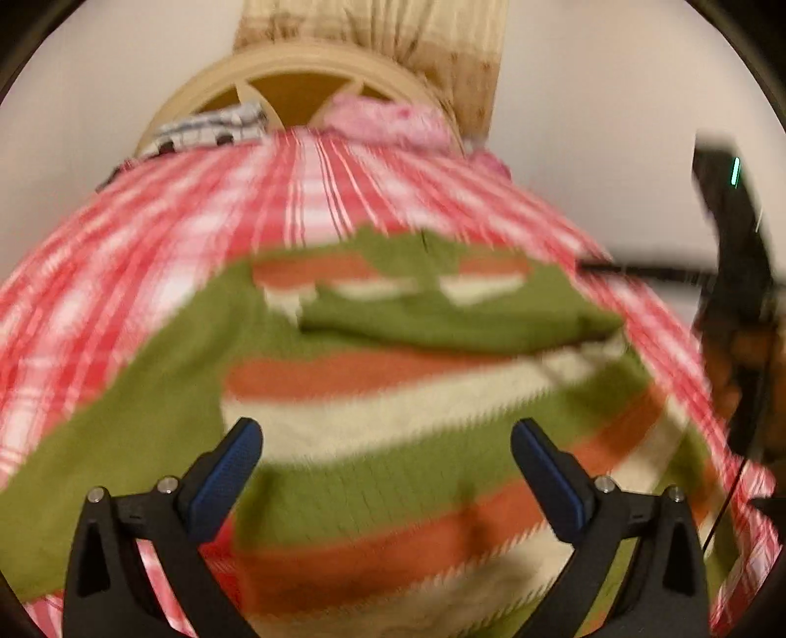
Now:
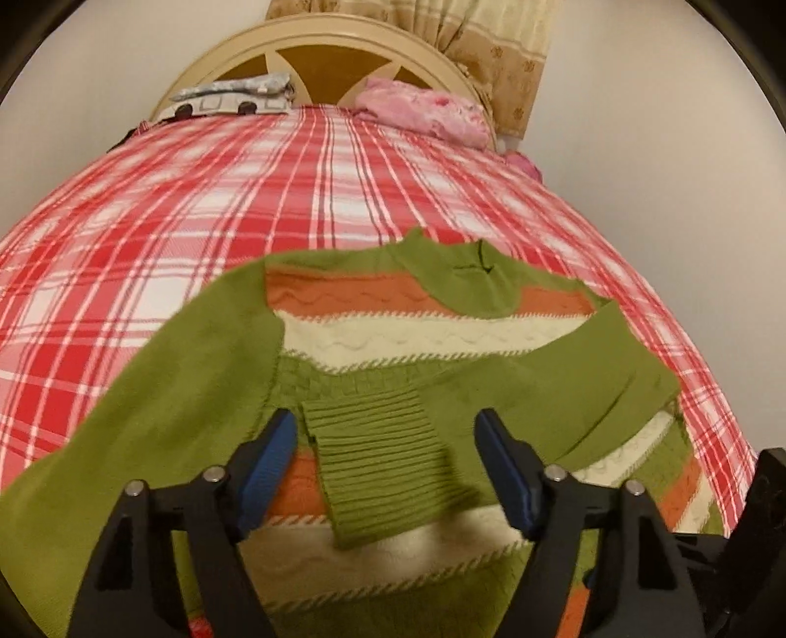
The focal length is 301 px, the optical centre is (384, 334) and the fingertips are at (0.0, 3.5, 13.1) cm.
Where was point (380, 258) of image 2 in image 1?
[337, 249]
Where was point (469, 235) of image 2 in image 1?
[416, 227]
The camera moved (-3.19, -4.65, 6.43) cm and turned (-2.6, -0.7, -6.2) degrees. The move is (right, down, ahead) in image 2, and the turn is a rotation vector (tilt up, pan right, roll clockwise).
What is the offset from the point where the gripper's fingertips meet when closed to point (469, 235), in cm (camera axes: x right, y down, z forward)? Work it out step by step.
Match in image 1: (416, 227)
Lens distortion: too large to triangulate
Estimated depth ~ 32.4 cm
Right of the camera ~ 9.7 cm
Down from the camera ~ -11.4 cm
Offset = (right, down, depth) - fingertips = (9.7, -11.4, 32.4) - (0.0, 3.5, 13.1) = (9.7, -14.9, 19.3) cm
Between the fingers? no
